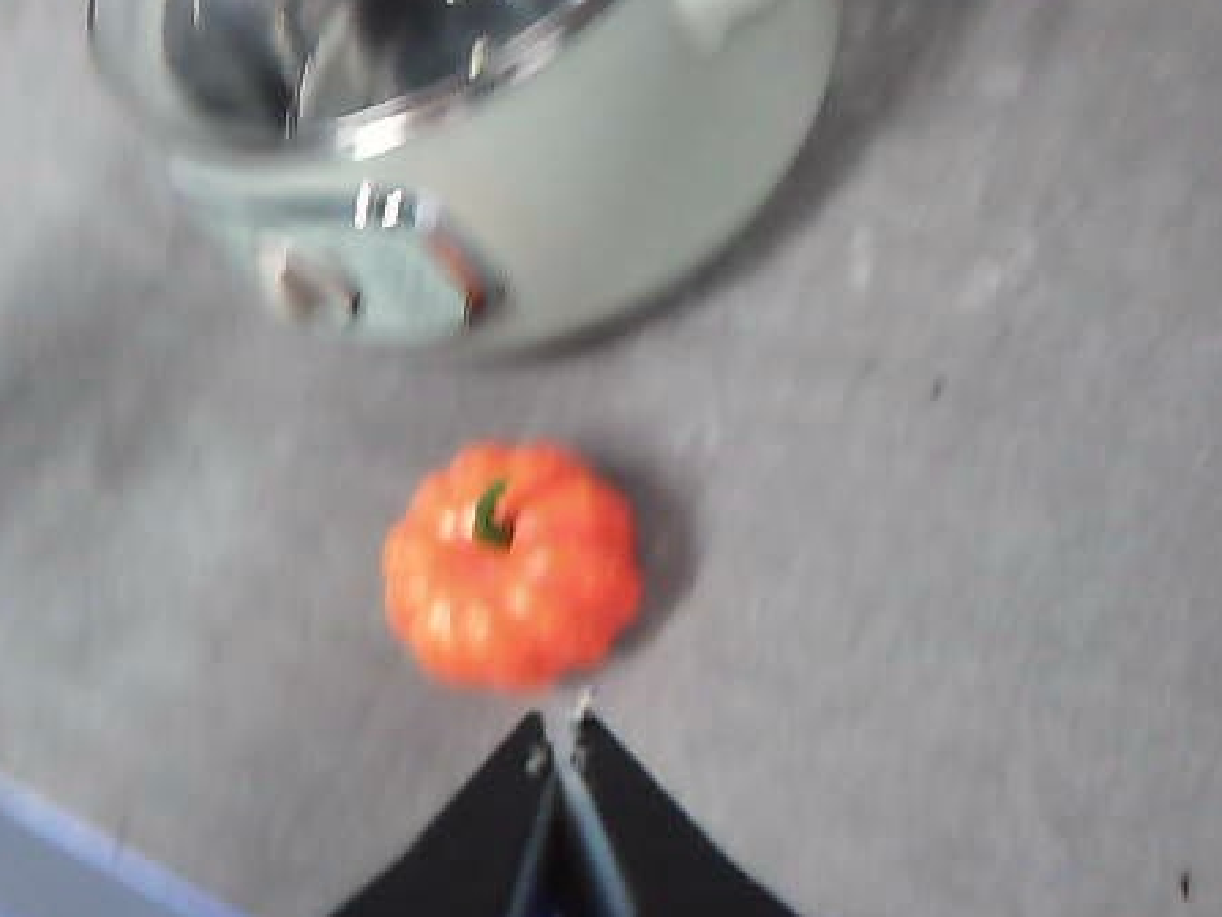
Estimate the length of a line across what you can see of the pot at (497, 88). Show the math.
Physical size ≈ 23.5 cm
Opposite edges: (124, 103), (822, 103)
Size in the image = 822 - 124 = 698 px
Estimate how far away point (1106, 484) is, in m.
0.36
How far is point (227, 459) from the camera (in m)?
0.51
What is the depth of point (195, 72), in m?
0.46
